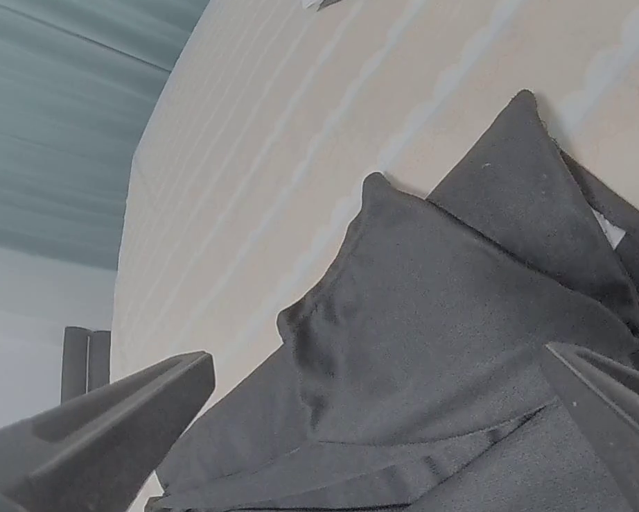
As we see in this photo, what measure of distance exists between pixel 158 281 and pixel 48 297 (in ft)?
6.938

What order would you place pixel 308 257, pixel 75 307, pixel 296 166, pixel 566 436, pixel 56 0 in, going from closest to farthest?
pixel 566 436 < pixel 308 257 < pixel 296 166 < pixel 56 0 < pixel 75 307

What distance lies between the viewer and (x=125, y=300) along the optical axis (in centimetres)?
92.4

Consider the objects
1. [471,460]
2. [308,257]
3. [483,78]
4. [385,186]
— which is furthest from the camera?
[308,257]

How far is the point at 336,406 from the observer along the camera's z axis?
0.730 ft

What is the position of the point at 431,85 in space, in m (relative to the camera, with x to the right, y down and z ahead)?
(0.069, -0.104, 0.197)

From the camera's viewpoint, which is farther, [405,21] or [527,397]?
[405,21]

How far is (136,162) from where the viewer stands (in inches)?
53.96

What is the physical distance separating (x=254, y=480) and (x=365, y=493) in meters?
0.135

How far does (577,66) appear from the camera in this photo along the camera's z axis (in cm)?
12.5

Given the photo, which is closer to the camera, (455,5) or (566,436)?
(566,436)

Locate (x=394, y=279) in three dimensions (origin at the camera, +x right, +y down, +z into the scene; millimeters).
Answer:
(42, 14, 200)

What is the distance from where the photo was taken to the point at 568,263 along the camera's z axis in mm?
126

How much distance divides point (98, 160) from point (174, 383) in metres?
2.058

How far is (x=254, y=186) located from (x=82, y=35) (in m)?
1.483

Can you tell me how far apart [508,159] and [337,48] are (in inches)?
8.33

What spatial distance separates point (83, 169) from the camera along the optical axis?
5.721 feet

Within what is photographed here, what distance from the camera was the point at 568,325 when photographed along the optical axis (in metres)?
0.121

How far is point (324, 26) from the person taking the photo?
1.032 ft

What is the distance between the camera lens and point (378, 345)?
0.203 m

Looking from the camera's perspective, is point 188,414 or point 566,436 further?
point 566,436

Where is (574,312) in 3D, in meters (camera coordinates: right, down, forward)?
(0.097, 0.026, 0.120)

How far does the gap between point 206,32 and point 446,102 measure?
2.972 ft
